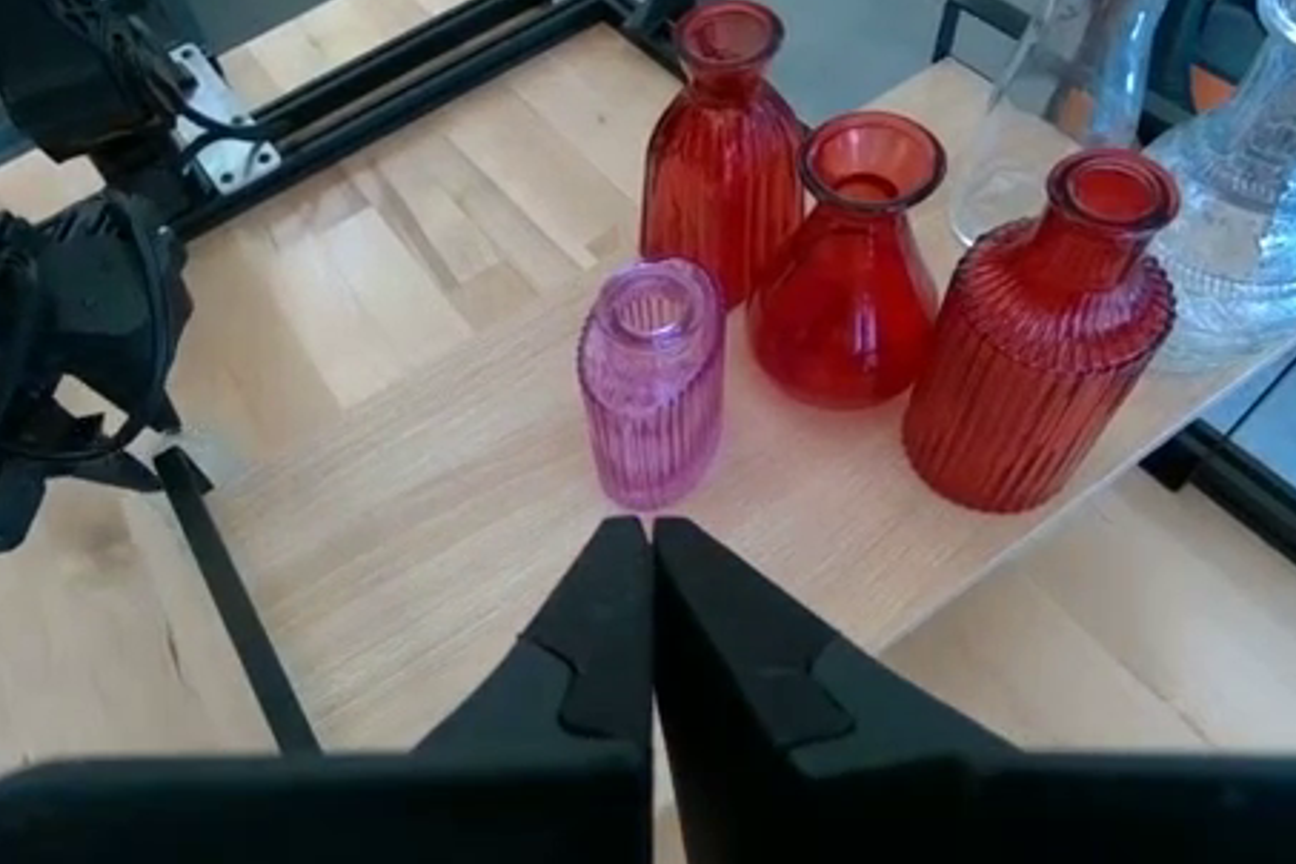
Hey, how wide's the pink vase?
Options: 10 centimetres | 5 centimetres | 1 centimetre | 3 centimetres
5 centimetres
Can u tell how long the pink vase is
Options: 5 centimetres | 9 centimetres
9 centimetres
